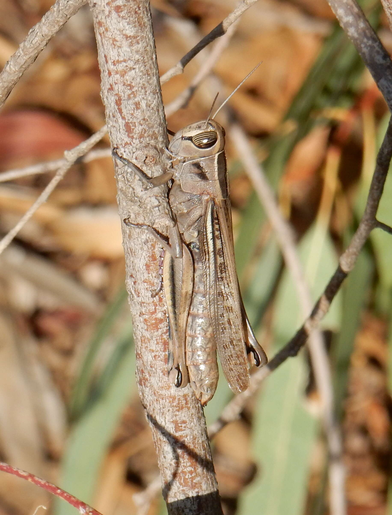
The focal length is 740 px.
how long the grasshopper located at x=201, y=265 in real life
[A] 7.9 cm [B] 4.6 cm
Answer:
B
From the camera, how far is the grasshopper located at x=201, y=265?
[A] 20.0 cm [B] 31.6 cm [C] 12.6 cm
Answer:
C
